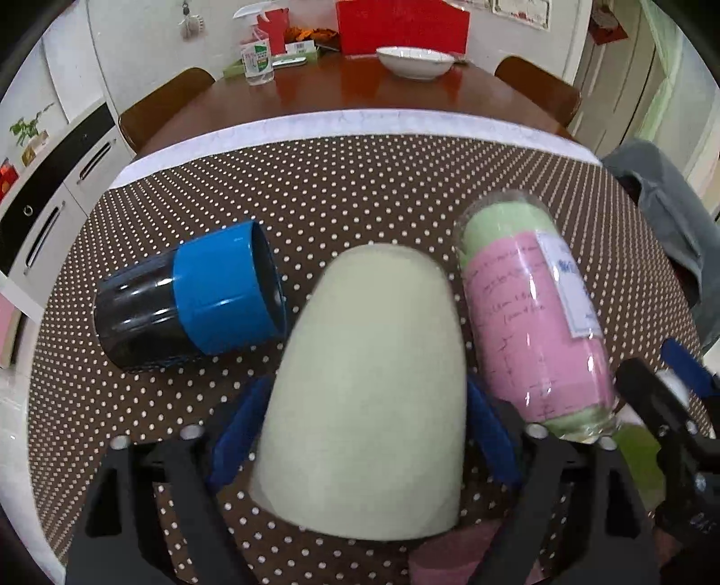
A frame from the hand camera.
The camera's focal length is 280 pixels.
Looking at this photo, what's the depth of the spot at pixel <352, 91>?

14.7 in.

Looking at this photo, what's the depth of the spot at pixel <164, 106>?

17.7 in.

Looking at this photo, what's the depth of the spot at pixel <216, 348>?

4.9 in.

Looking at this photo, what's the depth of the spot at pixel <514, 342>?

4.0 in.

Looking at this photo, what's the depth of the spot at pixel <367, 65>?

19.5 in.

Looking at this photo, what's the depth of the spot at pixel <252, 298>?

4.5 in.

